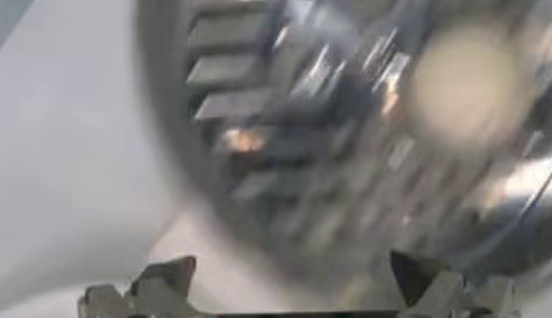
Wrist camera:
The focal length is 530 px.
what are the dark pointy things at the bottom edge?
they look like the fingers of the gripper.
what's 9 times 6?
54
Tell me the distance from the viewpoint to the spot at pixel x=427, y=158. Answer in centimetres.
32.5 cm
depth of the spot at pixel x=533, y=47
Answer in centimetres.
31.6 cm
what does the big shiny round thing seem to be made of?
shiny metal, by the look of it
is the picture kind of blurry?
yes, most of it looks blurry.
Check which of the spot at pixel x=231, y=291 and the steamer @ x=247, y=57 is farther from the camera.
The steamer @ x=247, y=57
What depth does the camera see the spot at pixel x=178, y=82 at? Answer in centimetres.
31.5 cm
